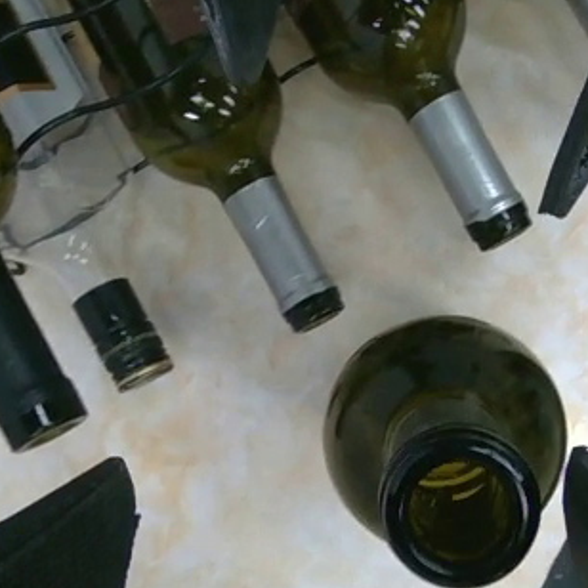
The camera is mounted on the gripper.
**Question:** If the photo were flipped upside down, which of the black bottle cap located at 111,314 or the dark green wine bottle located at 201,123 would end up nearer the bottom edge?
**Answer:** the dark green wine bottle

**Question:** If a robot asked for the item further left, in the camera's view, chose wrongly, which did it take, the black bottle cap located at 111,314 or the dark green wine bottle located at 201,123?
**Answer:** the dark green wine bottle

**Question:** If the arm was aimed at the black bottle cap located at 111,314 but stopped at the dark green wine bottle located at 201,123, on which side of its target did it miss, right or left?
**Answer:** right

**Question:** If the photo were a map with north at the top, would the dark green wine bottle located at 201,123 be south of the black bottle cap located at 111,314?
**Answer:** no

